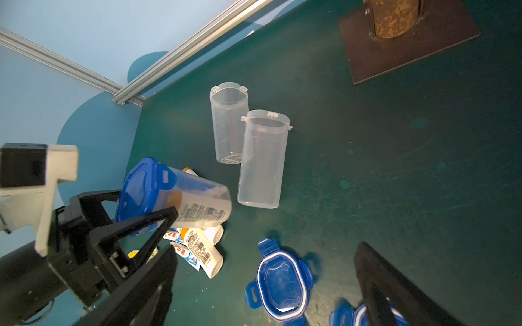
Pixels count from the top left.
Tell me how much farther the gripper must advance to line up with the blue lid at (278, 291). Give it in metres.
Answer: 0.099
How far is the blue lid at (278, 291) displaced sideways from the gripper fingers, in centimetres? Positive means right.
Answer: 2.4
